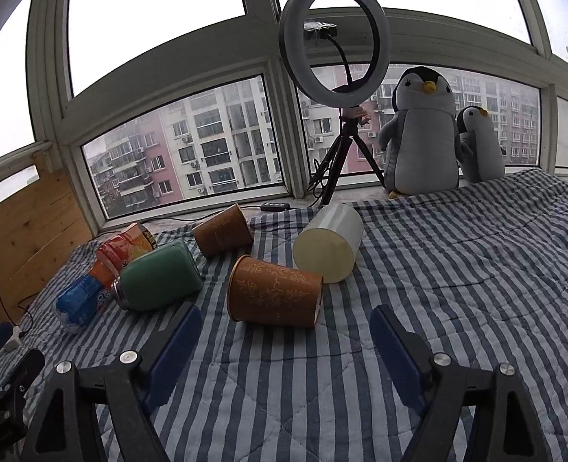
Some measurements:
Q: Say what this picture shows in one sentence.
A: Several cups lie on their sides on a striped cloth in front of black gripper fingers, with windows behind them.
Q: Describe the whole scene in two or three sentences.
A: A striped cloth covers a wide surface beside large windows, and cups in brown, green, cream and other colours lie on it. Two penguin plush toys and a ring light on a black tripod stand near the windows, with apartment buildings outside. Black gripper fingers reach in from the bottom of the view.
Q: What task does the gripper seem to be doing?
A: Picking up or sorting cups
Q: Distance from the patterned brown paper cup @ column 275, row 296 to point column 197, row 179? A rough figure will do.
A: They're about 54 centimetres apart.
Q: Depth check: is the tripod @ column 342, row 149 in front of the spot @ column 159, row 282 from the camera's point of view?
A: No
